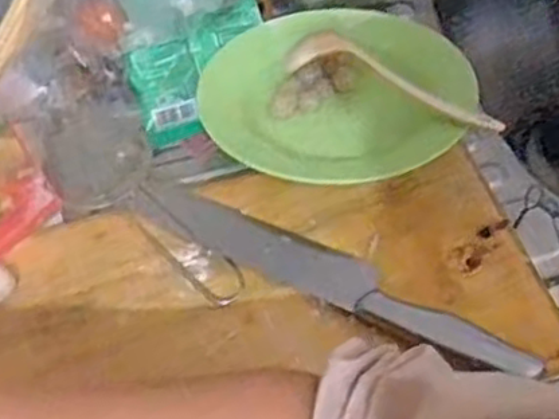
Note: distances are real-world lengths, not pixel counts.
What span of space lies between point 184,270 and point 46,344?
9.2 centimetres

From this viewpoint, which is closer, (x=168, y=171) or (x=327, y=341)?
(x=327, y=341)

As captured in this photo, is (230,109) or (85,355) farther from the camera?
(230,109)

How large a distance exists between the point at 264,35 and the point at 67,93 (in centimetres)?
15.3

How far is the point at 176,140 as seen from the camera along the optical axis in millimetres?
620

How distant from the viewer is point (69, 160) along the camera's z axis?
23.69 inches

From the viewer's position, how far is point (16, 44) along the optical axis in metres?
0.568

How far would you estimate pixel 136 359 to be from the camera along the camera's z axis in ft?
1.651

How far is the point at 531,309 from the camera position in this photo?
511mm

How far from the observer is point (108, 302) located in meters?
0.517

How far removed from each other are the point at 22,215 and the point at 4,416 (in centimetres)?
19.9

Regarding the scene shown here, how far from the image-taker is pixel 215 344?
1.653ft

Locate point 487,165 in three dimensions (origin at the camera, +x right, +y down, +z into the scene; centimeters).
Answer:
(15.8, -3.3, 61.2)

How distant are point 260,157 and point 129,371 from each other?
15.8 centimetres

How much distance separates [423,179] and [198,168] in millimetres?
164

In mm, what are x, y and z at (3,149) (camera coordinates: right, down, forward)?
(-166, -37, 503)

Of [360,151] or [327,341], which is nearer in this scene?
[327,341]

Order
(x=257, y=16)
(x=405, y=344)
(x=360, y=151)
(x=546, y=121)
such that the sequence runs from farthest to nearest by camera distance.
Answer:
1. (x=546, y=121)
2. (x=257, y=16)
3. (x=360, y=151)
4. (x=405, y=344)

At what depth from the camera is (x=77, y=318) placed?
513 mm

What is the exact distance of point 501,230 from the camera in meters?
0.545

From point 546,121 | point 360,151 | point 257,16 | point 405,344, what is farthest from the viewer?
point 546,121

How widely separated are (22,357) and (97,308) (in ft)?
0.165

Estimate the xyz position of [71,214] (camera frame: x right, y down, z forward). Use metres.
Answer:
(-0.141, 0.002, 0.571)
